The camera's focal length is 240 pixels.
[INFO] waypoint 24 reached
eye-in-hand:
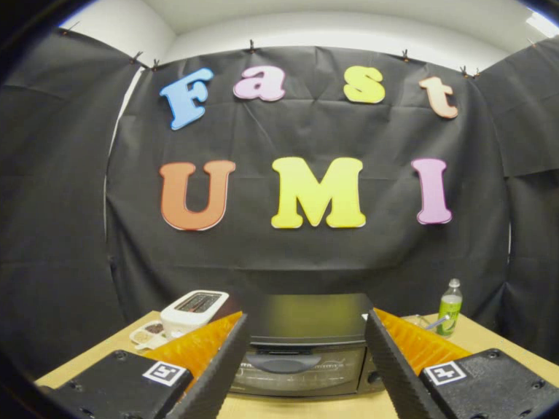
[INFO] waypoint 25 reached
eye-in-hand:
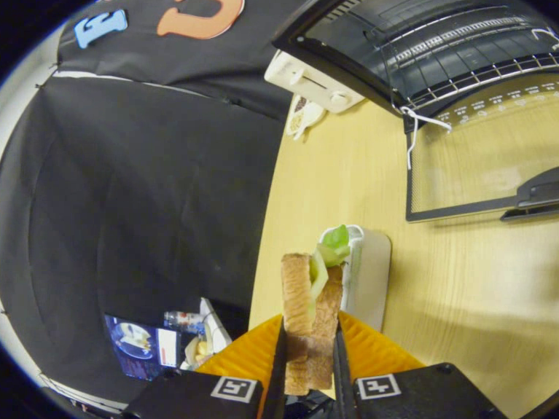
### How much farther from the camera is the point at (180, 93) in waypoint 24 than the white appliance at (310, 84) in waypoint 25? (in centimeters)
77.7 centimeters

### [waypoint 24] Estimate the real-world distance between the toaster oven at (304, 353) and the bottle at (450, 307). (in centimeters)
44.7 centimeters

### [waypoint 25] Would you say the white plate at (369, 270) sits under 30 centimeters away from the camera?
Yes

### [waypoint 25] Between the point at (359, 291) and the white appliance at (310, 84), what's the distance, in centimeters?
32.4 centimeters

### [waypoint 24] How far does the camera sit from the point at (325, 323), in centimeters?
37.0 centimeters

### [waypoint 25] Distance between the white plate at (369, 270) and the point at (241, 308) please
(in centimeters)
98.4 centimeters

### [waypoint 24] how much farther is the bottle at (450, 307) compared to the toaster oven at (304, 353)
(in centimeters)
17.0 centimeters

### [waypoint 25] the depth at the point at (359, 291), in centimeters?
17.2 centimeters

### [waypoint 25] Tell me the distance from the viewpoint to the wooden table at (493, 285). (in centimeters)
11.5 centimeters

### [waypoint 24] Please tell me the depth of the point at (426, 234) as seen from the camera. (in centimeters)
83.9 centimeters

